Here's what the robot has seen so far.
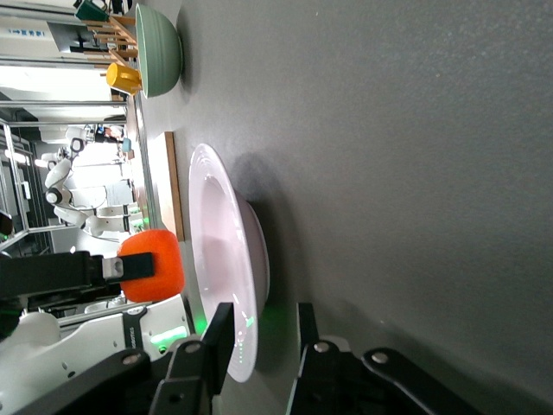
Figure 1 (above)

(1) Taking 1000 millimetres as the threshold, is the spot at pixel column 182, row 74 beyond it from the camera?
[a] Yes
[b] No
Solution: b
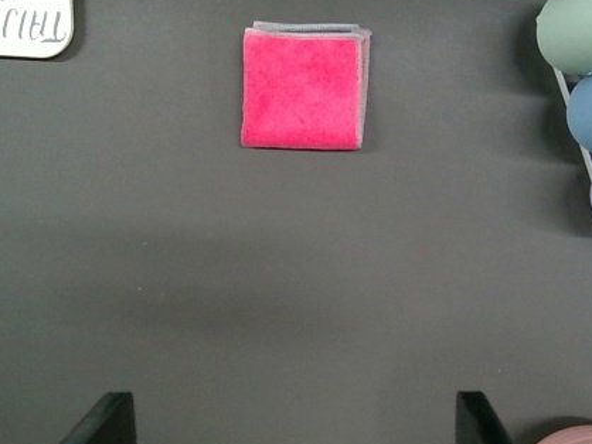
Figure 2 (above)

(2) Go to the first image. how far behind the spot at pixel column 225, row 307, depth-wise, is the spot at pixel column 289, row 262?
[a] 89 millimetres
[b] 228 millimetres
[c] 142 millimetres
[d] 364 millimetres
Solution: a
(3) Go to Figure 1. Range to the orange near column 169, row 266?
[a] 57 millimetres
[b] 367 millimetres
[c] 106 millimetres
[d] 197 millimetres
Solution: b
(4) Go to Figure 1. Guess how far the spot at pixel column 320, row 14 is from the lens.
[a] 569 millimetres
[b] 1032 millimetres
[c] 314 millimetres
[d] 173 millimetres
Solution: d
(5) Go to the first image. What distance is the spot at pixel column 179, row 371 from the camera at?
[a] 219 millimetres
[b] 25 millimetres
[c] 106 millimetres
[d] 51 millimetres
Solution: c
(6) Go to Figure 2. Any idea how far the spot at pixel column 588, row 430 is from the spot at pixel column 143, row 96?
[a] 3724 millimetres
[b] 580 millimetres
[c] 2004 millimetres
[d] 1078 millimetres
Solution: b
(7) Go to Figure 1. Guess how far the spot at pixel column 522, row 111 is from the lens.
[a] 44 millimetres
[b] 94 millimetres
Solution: b
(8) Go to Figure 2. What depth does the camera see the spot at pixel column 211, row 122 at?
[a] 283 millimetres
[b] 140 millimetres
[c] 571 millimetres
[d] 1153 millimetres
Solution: c
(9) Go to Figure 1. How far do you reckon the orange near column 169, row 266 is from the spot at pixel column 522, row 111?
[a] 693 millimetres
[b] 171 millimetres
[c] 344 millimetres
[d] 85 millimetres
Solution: c
